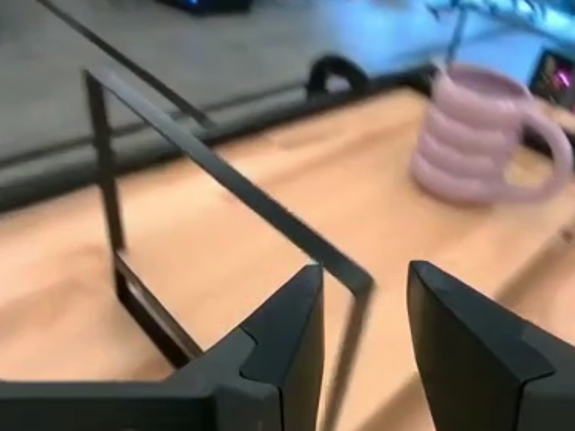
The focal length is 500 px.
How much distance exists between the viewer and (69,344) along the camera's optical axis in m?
0.346

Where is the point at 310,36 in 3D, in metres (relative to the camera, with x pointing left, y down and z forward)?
(-0.137, -1.045, 2.853)

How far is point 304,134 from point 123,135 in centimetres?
139.5

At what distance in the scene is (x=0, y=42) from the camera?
229.1cm

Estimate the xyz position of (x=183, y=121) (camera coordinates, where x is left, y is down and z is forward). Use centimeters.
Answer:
(39.8, -36.1, 193.0)

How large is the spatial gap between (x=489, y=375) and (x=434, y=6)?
4.037m

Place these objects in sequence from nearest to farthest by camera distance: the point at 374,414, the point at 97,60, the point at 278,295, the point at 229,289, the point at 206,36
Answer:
the point at 278,295 < the point at 374,414 < the point at 229,289 < the point at 97,60 < the point at 206,36

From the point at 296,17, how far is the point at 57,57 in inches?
58.11

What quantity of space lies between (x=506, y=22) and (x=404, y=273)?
12.230 feet

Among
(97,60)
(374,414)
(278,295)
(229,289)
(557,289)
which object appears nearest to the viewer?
(278,295)

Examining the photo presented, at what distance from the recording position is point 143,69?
7.372ft

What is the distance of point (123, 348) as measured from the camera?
34.7cm

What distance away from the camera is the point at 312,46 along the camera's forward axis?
2.729 m

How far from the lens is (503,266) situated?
400mm

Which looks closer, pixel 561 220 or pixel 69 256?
pixel 69 256

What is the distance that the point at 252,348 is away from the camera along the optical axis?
68 mm

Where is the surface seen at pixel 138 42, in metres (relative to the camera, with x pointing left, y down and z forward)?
(0.733, -0.860, 2.473)

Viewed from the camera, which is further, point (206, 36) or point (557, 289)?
point (206, 36)

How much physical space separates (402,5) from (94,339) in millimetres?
3796

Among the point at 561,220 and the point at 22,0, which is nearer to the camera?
the point at 561,220

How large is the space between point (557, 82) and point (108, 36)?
2.137 m

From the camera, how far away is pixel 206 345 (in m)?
0.302

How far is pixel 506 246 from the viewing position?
419 millimetres
